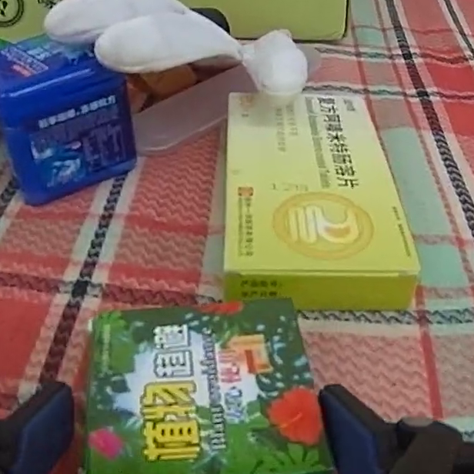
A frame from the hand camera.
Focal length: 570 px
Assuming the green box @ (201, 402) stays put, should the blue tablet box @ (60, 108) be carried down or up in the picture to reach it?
down
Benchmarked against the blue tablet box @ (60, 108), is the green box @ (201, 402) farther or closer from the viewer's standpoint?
closer
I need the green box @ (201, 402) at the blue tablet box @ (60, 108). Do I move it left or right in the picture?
left
